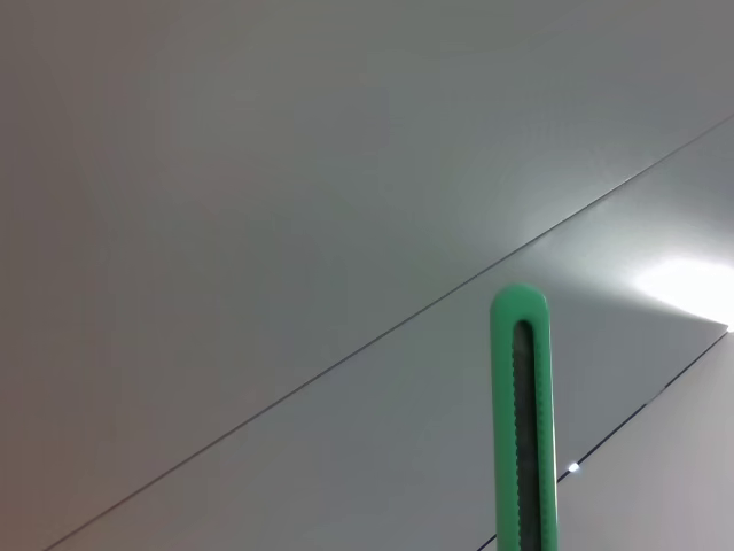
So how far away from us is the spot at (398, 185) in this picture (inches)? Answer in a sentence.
The camera is separated from the spot at (398, 185) by 20.1in.
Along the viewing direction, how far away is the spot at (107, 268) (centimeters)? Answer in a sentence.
The depth of the spot at (107, 268) is 39.8cm.
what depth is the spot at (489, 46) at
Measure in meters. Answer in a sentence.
The spot at (489, 46) appears at a camera distance of 0.500m.
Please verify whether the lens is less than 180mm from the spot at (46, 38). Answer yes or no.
No
